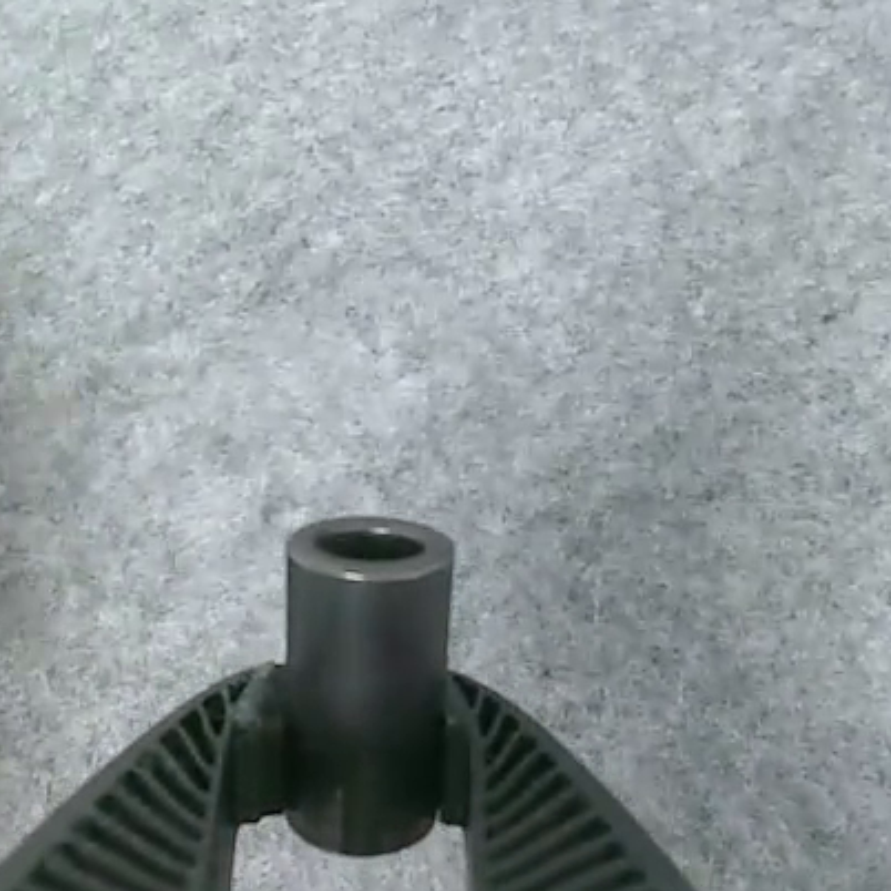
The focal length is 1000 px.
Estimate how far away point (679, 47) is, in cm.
28.8
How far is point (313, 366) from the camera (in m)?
0.273
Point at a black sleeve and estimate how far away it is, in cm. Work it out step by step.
Pixel: (366, 643)
Opposite edges: (364, 854), (370, 518)
Apparent span = √((370 − 364)² + (854 − 518)²) = 336 px
Actual span ≈ 4.1 cm
Distance from the camera = focal length × actual span ÷ apparent span = 1000 × 4.1 ÷ 336 = 12.2 cm
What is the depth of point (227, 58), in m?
0.326
